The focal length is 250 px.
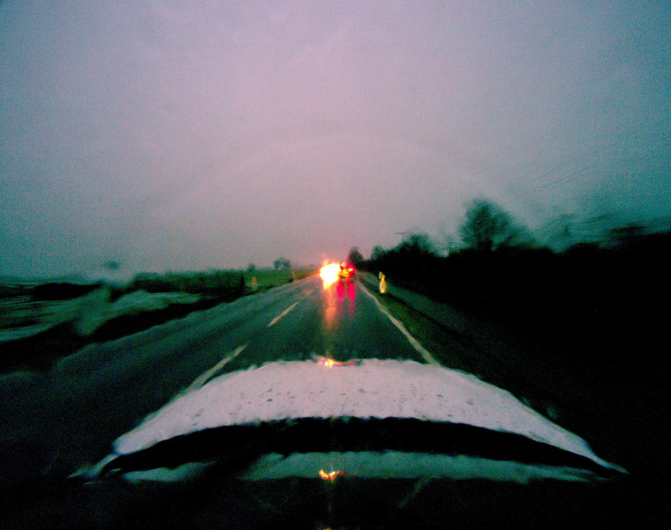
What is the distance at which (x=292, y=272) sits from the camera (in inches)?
1254

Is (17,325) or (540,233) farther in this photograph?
(17,325)

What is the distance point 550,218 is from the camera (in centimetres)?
788

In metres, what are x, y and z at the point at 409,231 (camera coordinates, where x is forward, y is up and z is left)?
(35.66, 4.52, -9.78)

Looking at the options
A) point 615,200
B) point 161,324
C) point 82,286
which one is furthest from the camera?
point 82,286

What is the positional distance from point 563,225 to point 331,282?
18579 millimetres

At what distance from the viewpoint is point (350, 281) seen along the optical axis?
24356 mm

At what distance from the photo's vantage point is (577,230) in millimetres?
5850

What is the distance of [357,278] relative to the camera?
24.4 metres

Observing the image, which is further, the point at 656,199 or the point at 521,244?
the point at 521,244

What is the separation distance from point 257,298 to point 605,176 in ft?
57.2

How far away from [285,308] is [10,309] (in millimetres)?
26875

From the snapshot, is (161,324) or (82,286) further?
(82,286)

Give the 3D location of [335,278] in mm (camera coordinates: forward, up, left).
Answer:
(24393, -1436, 415)

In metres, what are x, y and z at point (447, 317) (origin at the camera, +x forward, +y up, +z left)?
(7.94, -1.68, -3.39)

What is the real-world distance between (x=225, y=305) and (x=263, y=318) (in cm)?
516

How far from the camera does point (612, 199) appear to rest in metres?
5.63

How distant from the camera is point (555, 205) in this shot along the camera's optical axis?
25.5 feet

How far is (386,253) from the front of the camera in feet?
113

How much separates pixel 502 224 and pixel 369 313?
1432 centimetres

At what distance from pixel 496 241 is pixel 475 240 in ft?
6.45

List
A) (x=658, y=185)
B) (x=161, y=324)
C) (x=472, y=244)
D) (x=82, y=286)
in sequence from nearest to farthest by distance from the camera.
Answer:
1. (x=658, y=185)
2. (x=161, y=324)
3. (x=472, y=244)
4. (x=82, y=286)

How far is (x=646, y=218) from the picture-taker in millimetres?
5362
